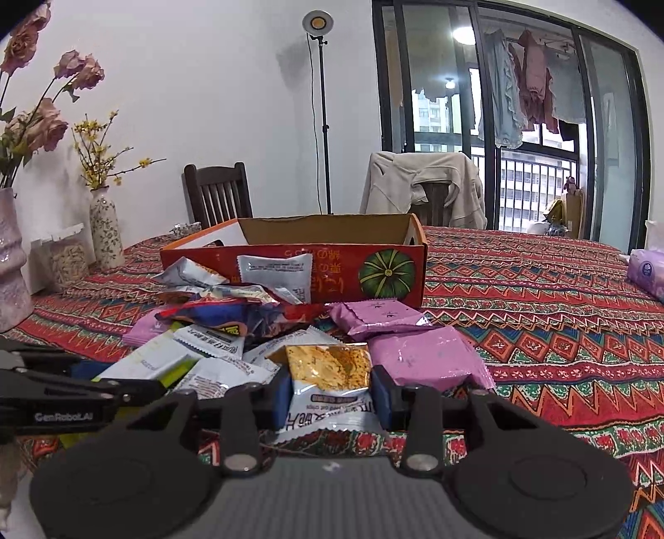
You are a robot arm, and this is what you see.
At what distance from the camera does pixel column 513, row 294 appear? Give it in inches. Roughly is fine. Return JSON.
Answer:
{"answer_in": 14}
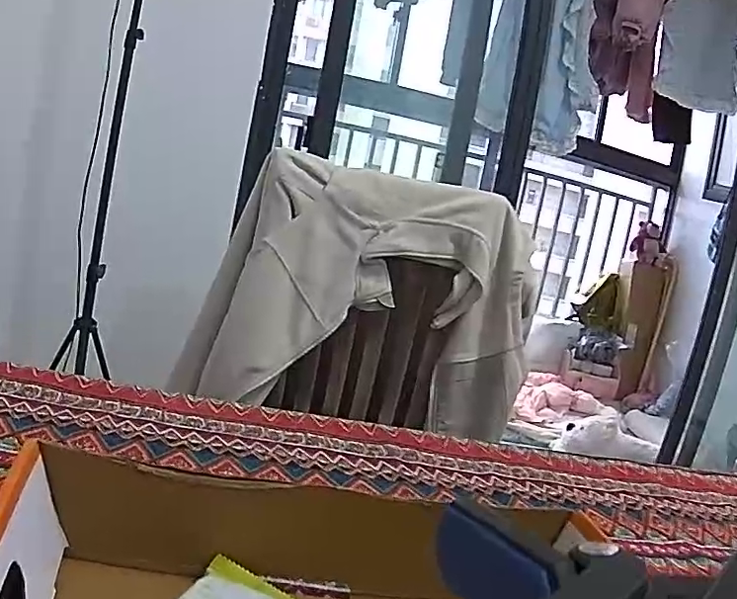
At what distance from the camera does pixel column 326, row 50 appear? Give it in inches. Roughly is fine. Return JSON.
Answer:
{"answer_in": 77}
